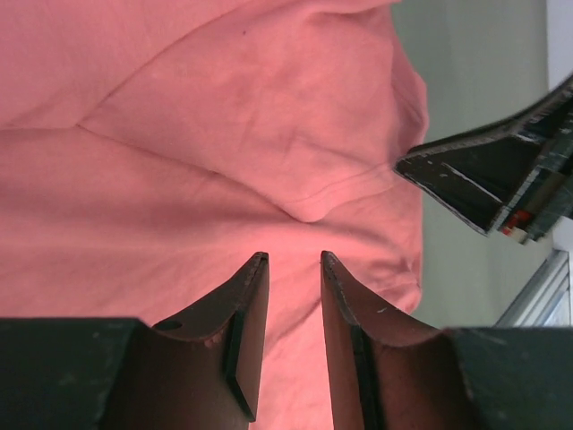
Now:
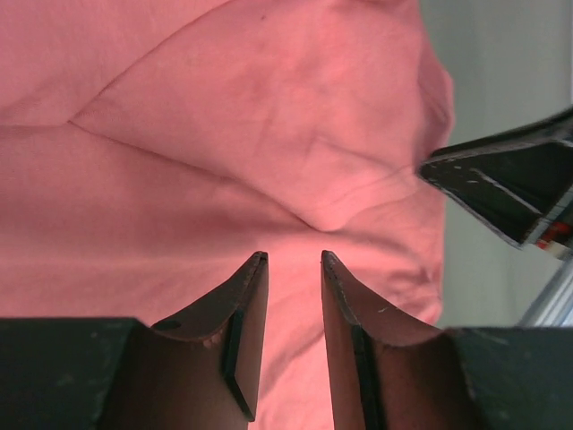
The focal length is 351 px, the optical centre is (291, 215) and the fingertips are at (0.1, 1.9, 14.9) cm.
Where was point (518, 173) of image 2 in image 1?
[483, 166]
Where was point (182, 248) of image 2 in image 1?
[176, 235]
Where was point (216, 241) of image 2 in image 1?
[206, 229]
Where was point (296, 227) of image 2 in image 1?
[279, 217]
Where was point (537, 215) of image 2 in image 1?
[500, 204]
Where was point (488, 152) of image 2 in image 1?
[456, 148]
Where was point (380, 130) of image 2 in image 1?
[357, 129]
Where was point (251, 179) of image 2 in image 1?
[235, 173]
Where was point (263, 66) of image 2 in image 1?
[246, 74]
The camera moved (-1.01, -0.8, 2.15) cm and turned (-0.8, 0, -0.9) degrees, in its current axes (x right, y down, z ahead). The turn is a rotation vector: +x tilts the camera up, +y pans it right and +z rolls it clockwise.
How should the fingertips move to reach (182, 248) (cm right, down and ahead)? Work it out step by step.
In image 1: (176, 235)
Lens distortion: small
Corrected for the turn = (176, 235) rotated by (0.8, 0, 0.9) degrees = (176, 228)
Parallax in y = 228 - 248 = -20 px
Pixels from centre = 228 - 215 = 13 px
Depth = (focal length * move down - pixels from centre * move ahead) / parallax = (351 * (-0.8) - 13 * 2.15) / (-20) = (-280.8 - 27.95) / (-20) = -308.75 / (-20) = 15.4 cm
Right of the camera = (x - centre x) * depth / focal length = (182 - 291) * 15.4 / 351 = -4.8 cm
Down from the camera = (y - centre y) * depth / focal length = (248 - 215) * 15.4 / 351 = 1.4 cm
Offset = (right, down, depth) - fingertips = (-4.8, 1.4, 15.4) - (0.1, 1.9, 14.9) = (-4.9, -0.5, 0.5) cm
If I closed now, would that point be between the fingertips? maybe
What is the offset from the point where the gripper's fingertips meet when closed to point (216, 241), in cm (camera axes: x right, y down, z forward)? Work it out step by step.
In image 1: (206, 229)
Lens distortion: small
Corrected for the turn = (206, 229) rotated by (0.8, 0, 0.9) degrees = (206, 223)
Parallax in y = 223 - 241 = -18 px
Pixels from centre = 223 - 215 = 8 px
Depth = (focal length * move down - pixels from centre * move ahead) / parallax = (351 * (-0.8) - 8 * 2.15) / (-18) = (-280.8 - 17.2) / (-18) = -298 / (-18) = 16.6 cm
Right of the camera = (x - centre x) * depth / focal length = (216 - 291) * 16.6 / 351 = -3.5 cm
Down from the camera = (y - centre y) * depth / focal length = (241 - 215) * 16.6 / 351 = 1.2 cm
Offset = (right, down, depth) - fingertips = (-3.5, 1.2, 16.6) - (0.1, 1.9, 14.9) = (-3.6, -0.7, 1.7) cm
If I closed now, would that point be between the fingertips? no
